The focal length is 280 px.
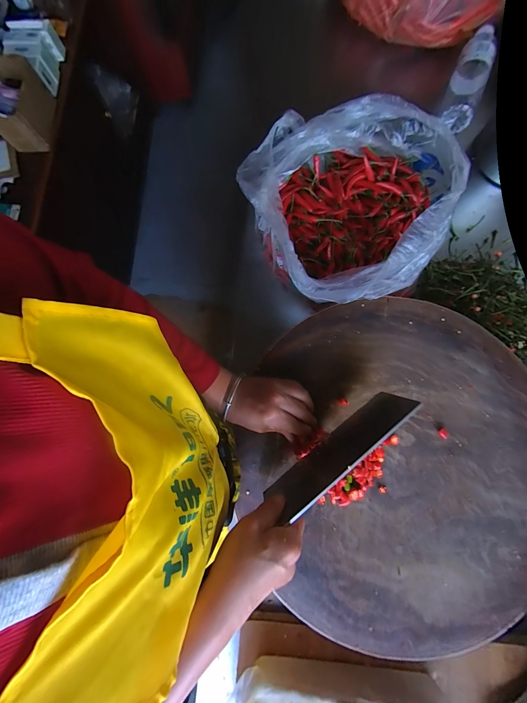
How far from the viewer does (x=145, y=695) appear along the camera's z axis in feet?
0.498

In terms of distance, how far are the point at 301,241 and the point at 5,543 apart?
1.711 feet

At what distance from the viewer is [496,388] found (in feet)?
1.328

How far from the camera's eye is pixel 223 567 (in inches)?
9.76

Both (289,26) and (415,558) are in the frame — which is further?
(289,26)

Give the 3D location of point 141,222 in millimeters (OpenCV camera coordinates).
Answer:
(-713, -753, 1651)

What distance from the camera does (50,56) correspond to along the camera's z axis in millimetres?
776

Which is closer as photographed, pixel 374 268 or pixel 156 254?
pixel 374 268

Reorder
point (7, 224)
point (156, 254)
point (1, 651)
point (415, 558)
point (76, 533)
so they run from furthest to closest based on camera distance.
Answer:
point (156, 254), point (415, 558), point (7, 224), point (76, 533), point (1, 651)

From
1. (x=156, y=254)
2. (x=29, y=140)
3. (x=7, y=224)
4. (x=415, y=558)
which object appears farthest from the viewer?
(x=156, y=254)

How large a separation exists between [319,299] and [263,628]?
0.502 meters

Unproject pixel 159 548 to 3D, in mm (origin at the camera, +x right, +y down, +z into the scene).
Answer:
(-64, 121, 173)

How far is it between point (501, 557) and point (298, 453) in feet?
0.967

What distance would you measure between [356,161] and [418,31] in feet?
1.112

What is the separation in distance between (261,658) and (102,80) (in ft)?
5.900

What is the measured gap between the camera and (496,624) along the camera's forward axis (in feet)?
1.164

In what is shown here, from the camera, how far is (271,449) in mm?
397

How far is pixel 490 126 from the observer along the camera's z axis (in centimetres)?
54.3

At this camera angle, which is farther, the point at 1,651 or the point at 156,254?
the point at 156,254

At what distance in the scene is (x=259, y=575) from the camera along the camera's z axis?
0.250 metres

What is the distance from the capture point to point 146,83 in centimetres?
128.0

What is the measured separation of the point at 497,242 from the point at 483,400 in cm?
32.5

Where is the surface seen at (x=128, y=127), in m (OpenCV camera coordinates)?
(-0.654, -1.088, 1.366)
